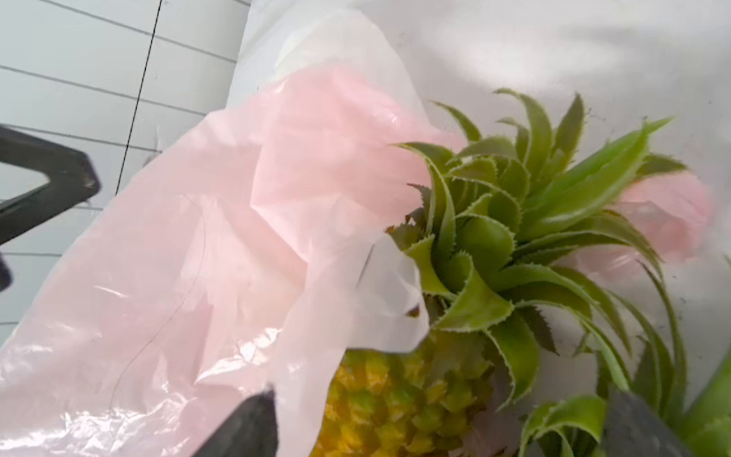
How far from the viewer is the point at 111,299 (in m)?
0.26

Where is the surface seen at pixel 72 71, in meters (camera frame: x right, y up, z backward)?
(-0.353, 0.185, -0.617)

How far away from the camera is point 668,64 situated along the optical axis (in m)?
0.18

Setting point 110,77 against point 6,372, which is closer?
point 6,372

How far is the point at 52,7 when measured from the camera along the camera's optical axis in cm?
58.7

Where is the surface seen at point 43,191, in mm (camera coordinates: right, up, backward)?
(-110, 14, -183)

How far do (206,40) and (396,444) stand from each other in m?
0.63

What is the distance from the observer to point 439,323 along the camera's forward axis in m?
0.16

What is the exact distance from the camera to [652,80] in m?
0.18

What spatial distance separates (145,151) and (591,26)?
0.62 meters

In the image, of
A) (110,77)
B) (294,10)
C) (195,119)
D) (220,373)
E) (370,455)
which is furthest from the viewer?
(195,119)

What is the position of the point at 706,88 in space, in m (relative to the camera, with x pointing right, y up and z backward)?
(0.139, 0.052, -0.166)

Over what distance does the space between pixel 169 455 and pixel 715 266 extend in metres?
0.24

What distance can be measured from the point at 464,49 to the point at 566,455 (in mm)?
224

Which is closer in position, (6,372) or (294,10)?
(6,372)

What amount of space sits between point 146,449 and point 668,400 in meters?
0.21

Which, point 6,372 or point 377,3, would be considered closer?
point 6,372

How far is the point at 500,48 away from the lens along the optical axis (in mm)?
260

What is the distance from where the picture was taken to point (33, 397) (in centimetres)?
24.6

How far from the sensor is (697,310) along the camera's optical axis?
168 millimetres

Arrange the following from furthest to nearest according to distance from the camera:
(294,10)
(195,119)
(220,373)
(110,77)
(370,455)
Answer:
(195,119) > (110,77) > (294,10) > (220,373) > (370,455)

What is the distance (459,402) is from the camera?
19.5 centimetres

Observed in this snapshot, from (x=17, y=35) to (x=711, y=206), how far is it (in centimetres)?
70.3
